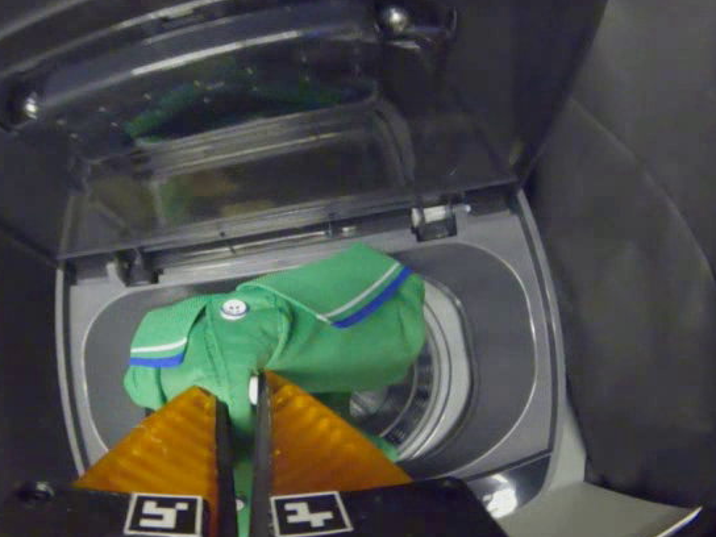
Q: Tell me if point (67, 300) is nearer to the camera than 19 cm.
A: No
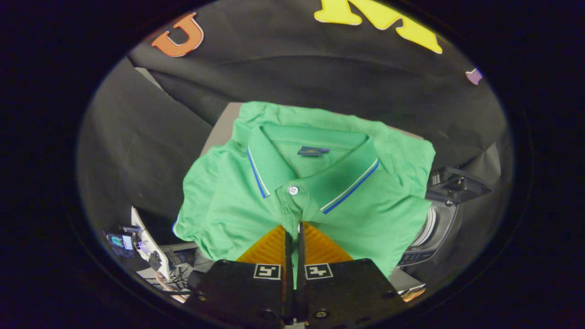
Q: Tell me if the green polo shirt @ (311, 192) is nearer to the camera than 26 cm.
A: Yes
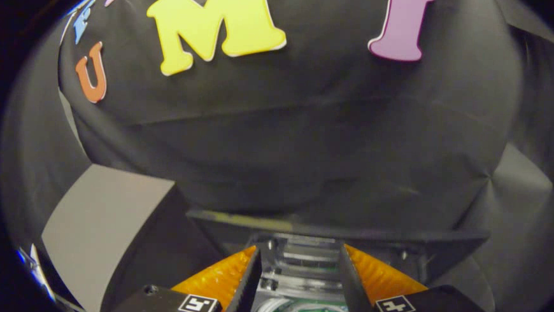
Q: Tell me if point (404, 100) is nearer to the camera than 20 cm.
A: No
